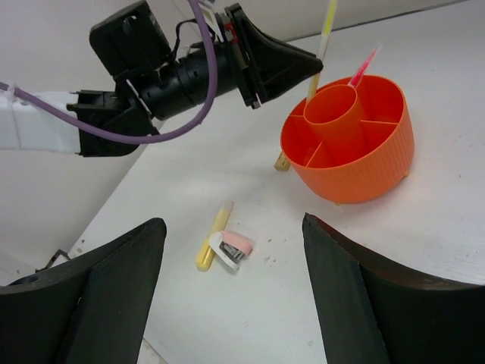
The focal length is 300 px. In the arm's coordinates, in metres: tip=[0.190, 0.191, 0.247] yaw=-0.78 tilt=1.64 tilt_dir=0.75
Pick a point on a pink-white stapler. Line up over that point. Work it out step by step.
Pink-white stapler: at (231, 249)
Going straight down, the gripper lands at: (364, 343)
Offset right in the image ~ -0.140 m
Offset up in the image ~ 0.140 m
Image right, in the arm's axes = (cos(yaw), sin(yaw)) = (cos(-0.78), sin(-0.78)) = (0.711, -0.703)
Image up, in the arm's axes = (-sin(yaw), cos(yaw)) = (0.703, 0.711)
Move = offset right * image right + offset up * image up = -0.140 * (0.711, -0.703) + 0.140 * (0.703, 0.711) = (-0.001, 0.198) m
Goal = tip + move = (0.190, 0.191) + (-0.001, 0.198) = (0.189, 0.389) m
Length of the move = sqrt((-0.001)**2 + 0.198**2) = 0.198 m
Lined up to begin with (within 0.02 m)? 0.198 >= 0.02, so no
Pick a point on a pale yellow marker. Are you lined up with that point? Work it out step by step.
Pale yellow marker: at (220, 218)
Going straight down, the gripper lands at: (364, 343)
Offset right in the image ~ -0.167 m
Offset up in the image ~ 0.210 m
Image right, in the arm's axes = (cos(yaw), sin(yaw)) = (cos(-0.78), sin(-0.78)) = (0.711, -0.703)
Image up, in the arm's axes = (-sin(yaw), cos(yaw)) = (0.703, 0.711)
Move = offset right * image right + offset up * image up = -0.167 * (0.711, -0.703) + 0.210 * (0.703, 0.711) = (0.029, 0.267) m
Goal = tip + move = (0.190, 0.191) + (0.029, 0.267) = (0.219, 0.458) m
Length of the move = sqrt(0.029**2 + 0.267**2) = 0.269 m
Lined up (within 0.02 m)? 0.269 >= 0.02, so no
